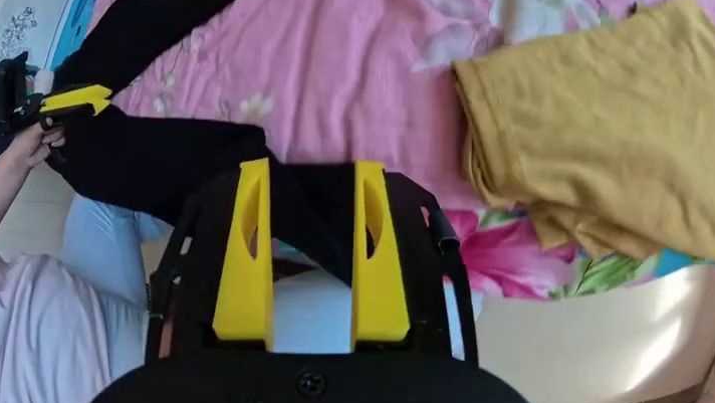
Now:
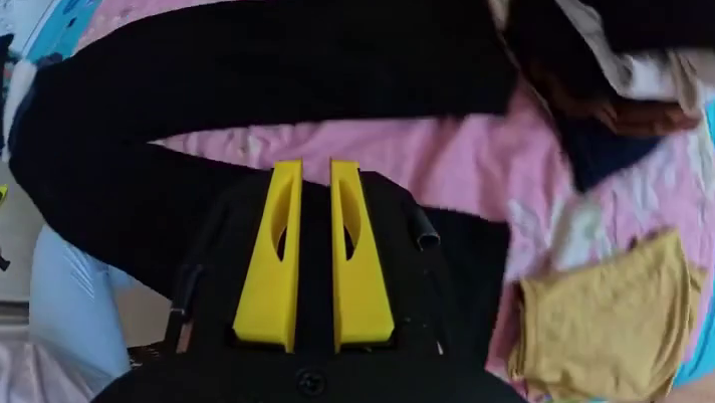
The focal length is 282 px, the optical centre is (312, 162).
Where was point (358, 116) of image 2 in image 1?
out of view
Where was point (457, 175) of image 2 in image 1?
out of view
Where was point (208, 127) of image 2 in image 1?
[166, 47]
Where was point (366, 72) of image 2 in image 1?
out of view
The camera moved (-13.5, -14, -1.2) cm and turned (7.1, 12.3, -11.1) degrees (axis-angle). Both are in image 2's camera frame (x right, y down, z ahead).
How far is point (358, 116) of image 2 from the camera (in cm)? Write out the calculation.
Same point in image 1: out of view, so can't triangulate
Estimated depth: about 31.6 cm
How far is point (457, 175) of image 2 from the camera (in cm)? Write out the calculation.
Same point in image 1: out of view, so can't triangulate
Estimated depth: about 26.7 cm
